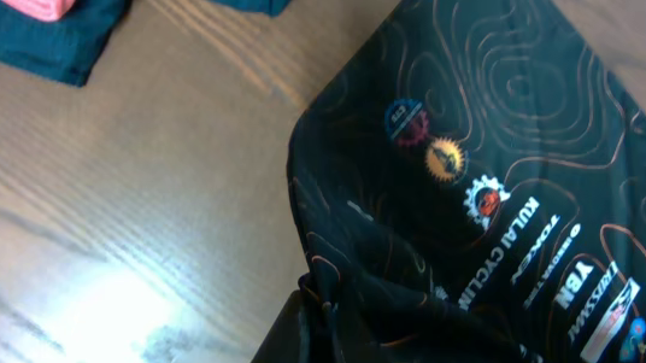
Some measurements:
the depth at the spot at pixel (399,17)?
Estimated at 355 mm.
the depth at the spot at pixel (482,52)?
Estimated at 372 mm.
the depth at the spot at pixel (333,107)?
Estimated at 337 mm.
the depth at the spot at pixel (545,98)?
Estimated at 386 mm.
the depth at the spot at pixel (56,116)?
Estimated at 292 mm.
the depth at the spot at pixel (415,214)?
Estimated at 351 mm.
